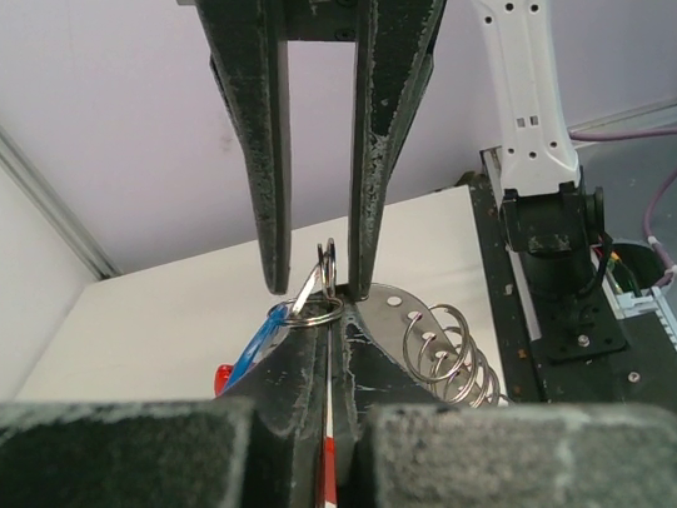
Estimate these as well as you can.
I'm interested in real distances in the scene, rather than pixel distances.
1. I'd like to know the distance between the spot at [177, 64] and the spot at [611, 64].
~24.0 in
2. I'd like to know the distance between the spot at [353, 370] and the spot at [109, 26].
~31.7 in
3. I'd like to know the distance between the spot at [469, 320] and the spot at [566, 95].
~15.2 in
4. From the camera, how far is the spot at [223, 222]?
~37.4 in
